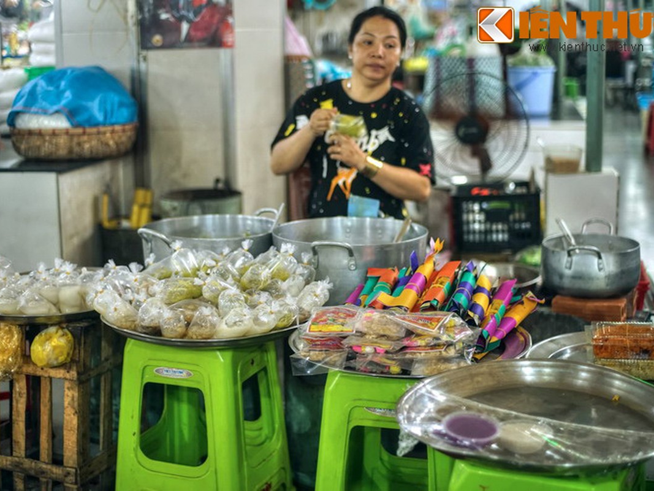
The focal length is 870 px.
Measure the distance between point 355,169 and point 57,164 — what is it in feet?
5.40

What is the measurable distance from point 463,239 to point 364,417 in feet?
9.82

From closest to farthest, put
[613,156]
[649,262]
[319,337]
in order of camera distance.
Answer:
[319,337], [649,262], [613,156]

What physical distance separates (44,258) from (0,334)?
151 centimetres

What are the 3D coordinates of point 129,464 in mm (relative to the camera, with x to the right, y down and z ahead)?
(-564, 626, 2479)

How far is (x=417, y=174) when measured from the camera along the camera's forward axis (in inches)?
126

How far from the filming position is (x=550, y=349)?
2.29 meters

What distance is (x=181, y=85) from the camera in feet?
15.3

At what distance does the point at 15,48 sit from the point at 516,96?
2.71 meters

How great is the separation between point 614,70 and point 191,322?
15.2m

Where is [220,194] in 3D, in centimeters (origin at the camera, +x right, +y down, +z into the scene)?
(-58, -28, 472)

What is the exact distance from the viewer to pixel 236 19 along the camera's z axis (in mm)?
4715

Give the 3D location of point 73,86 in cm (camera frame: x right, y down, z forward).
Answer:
(-121, -76, 415)

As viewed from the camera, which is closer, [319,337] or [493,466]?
[493,466]

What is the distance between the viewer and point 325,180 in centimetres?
331

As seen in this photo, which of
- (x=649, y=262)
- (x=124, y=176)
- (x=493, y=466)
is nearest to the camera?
(x=493, y=466)

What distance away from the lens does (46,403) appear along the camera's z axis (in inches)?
104

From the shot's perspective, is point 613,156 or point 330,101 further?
point 613,156

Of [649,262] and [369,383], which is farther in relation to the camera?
[649,262]

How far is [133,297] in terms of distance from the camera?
7.83 ft

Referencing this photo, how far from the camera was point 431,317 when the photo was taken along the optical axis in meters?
2.07

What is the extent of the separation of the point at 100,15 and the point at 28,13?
50cm

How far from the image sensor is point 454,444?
157 cm
